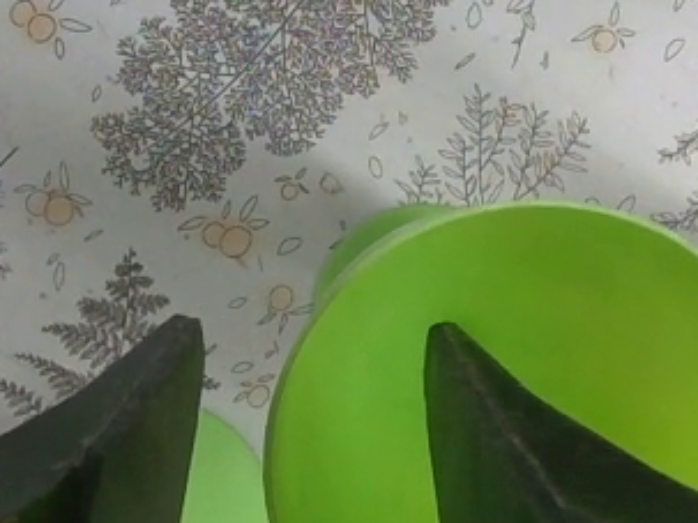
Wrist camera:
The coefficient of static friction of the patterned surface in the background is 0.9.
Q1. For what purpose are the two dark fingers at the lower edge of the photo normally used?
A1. Grasping and holding objects

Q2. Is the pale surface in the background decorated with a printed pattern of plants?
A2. Yes, it is.

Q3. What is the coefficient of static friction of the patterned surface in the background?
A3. 0.9

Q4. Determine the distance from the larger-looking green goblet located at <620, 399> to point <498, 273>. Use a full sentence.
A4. The vector from the larger-looking green goblet located at <620, 399> to point <498, 273> has a length of 1.2in.

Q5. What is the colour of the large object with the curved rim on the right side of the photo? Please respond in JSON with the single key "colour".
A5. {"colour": "green"}

